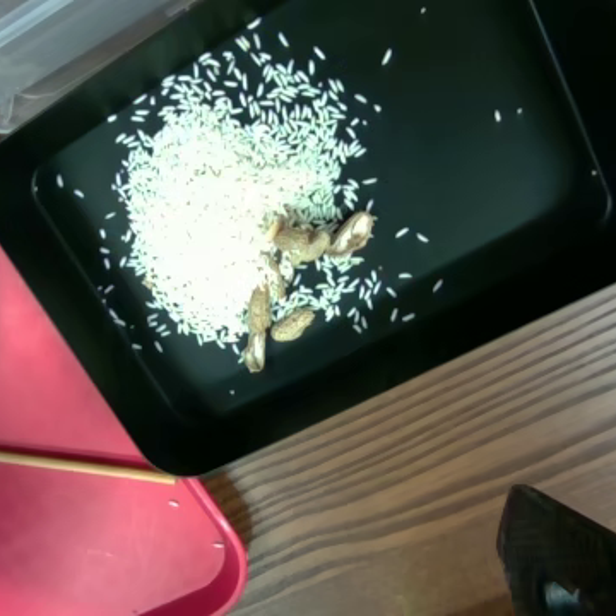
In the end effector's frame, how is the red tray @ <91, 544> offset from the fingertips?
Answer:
left 0.091 m, then down 0.214 m, then forward 0.186 m
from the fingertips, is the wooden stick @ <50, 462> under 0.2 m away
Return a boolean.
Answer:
false
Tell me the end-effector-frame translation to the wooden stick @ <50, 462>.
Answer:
left 0.111 m, then down 0.153 m, then forward 0.193 m
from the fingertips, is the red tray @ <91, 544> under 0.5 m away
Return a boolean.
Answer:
true
